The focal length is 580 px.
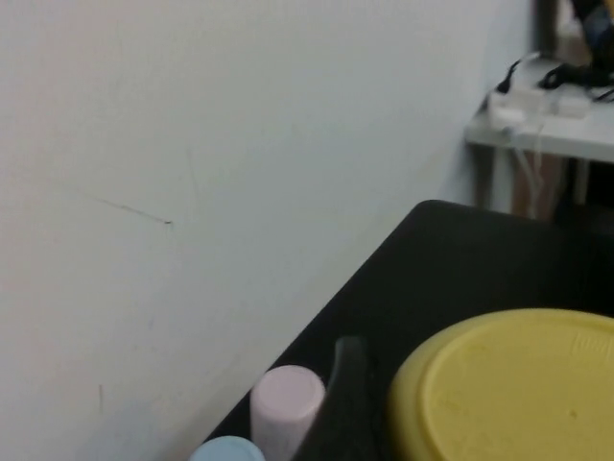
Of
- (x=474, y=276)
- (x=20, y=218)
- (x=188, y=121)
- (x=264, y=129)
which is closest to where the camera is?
(x=20, y=218)

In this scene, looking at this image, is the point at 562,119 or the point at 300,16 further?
the point at 562,119

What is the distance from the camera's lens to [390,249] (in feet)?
2.80

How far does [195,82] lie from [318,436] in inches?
15.87

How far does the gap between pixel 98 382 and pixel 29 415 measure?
0.185 ft

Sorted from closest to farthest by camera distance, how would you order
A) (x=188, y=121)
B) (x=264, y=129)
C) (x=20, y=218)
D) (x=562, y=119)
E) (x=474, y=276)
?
(x=20, y=218)
(x=188, y=121)
(x=264, y=129)
(x=474, y=276)
(x=562, y=119)

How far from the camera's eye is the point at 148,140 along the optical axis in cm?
42.3

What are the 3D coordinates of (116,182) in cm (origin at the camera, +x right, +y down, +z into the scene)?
(-13.5, -3.7, 41.1)

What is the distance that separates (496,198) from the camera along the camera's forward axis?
3.912 feet

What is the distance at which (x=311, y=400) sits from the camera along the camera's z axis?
449mm

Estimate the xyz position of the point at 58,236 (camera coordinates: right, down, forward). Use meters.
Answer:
(-0.164, 0.000, 0.385)

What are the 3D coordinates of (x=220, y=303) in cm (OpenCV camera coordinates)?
(-8.5, 6.5, 55.7)

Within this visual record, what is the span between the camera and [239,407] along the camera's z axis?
63.0 cm

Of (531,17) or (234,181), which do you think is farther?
(531,17)

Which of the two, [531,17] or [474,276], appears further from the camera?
[531,17]

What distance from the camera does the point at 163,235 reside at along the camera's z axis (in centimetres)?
46.3

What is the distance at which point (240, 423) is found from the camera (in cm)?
61.5

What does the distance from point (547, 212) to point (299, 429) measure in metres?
0.91

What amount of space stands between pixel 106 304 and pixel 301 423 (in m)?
0.17

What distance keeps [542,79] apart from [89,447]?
0.98m

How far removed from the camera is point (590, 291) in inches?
29.51

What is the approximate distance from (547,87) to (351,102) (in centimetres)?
57.8

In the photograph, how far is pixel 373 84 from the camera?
0.68 metres
